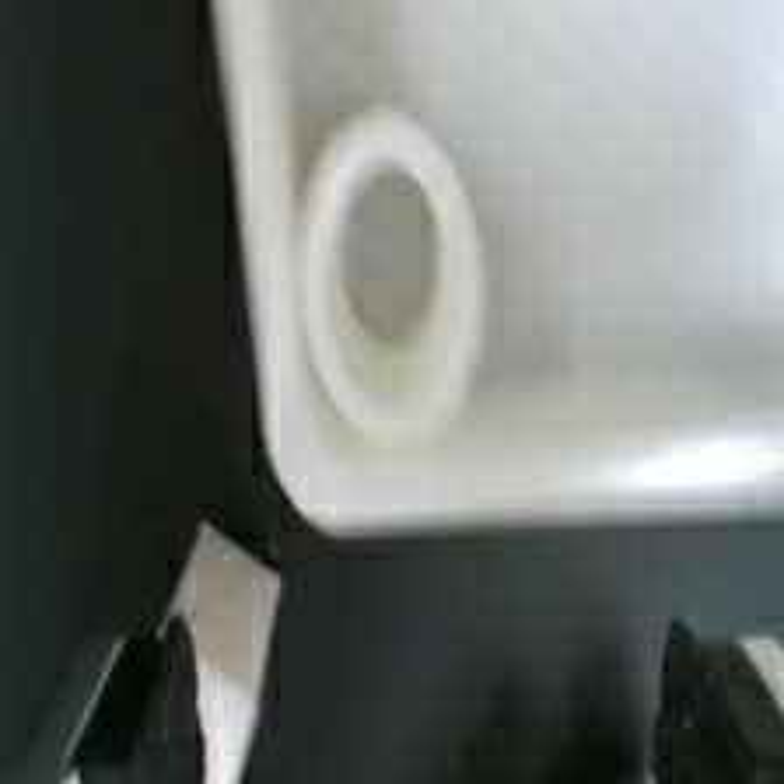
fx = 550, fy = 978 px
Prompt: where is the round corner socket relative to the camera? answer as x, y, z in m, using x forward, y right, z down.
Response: (0.132, -0.003, -0.015)

